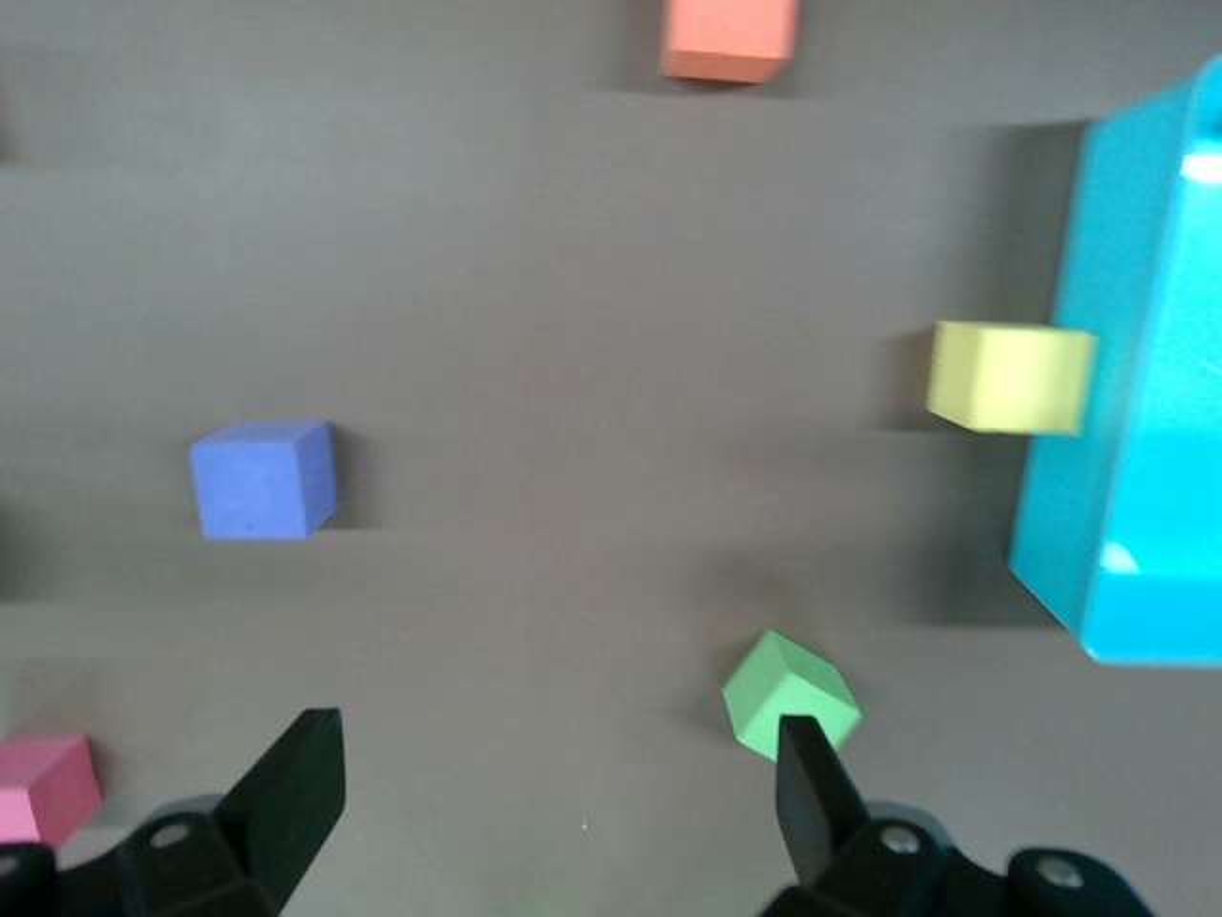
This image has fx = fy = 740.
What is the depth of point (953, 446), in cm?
49.9
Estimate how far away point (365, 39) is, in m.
0.428
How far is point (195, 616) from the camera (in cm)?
51.9
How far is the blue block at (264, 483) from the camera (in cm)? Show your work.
Actual size ≈ 7.2 cm
Edges: (264, 423), (264, 537)
Size in pixels = 537 - 423 = 114 px
Distance from the camera = focal length · actual size / size in pixels = 740 · 7.2 / 114 = 46.7 cm
